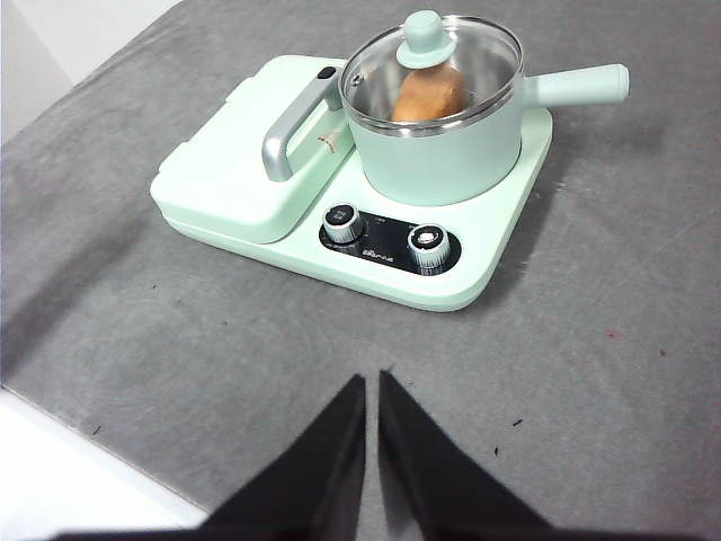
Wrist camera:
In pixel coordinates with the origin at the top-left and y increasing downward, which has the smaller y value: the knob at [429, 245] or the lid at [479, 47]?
The lid.
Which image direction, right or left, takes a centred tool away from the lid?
Left.
